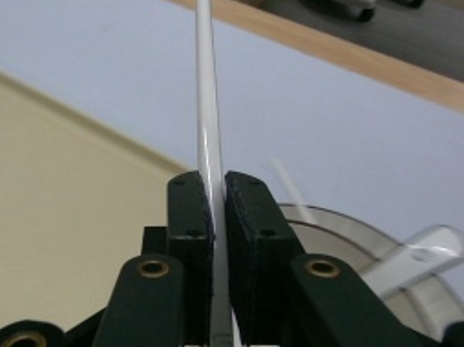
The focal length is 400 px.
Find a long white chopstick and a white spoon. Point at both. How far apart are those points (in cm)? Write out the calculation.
Long white chopstick: pixel (207, 72), depth ≈ 14.7 cm
White spoon: pixel (433, 247), depth ≈ 17.3 cm
Offset in the image plane ≈ 12.3 cm
Depth offset = 17.3 - 14.7 = 2.6 cm
Straight-line distance = sqrt(offset in the image plane^2 + depth offset^2) = sqrt(12.3^2 + 2.6^2) = 12.6 cm
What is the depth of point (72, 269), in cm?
24.5
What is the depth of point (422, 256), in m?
0.17
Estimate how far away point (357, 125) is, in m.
0.35
